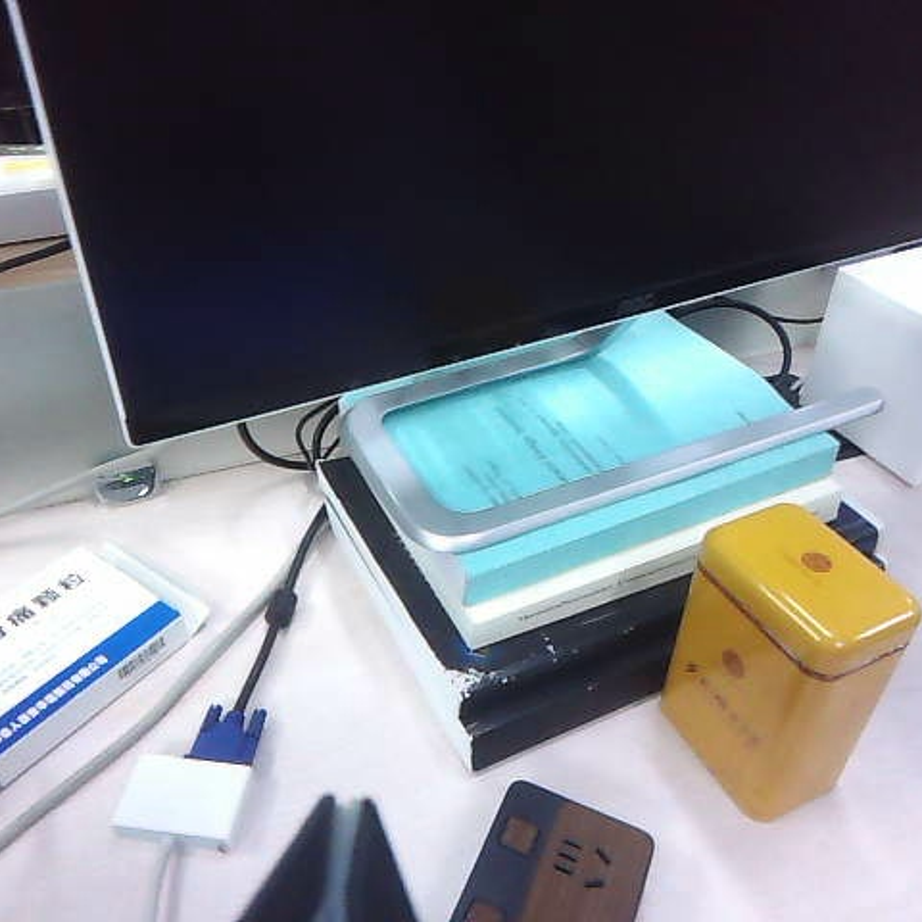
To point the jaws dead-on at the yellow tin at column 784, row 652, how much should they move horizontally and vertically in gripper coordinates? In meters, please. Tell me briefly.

Move the gripper 0.16m to the right and 0.17m down.

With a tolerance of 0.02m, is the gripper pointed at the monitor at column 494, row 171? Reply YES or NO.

NO

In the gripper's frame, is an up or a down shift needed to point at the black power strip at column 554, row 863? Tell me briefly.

It's down in the gripper's frame.

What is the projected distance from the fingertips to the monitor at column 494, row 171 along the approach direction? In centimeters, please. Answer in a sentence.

The forward distance from the fingertips along the gripper's pointing direction to the monitor at column 494, row 171 is 33cm.

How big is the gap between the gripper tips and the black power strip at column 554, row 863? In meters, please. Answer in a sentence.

The black power strip at column 554, row 863 sits 0.33m from the gripper's fingertips.

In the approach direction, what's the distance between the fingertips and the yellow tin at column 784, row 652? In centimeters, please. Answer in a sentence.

Along the gripper's pointing direction, the yellow tin at column 784, row 652 lies ahead of the fingertips by 22cm.

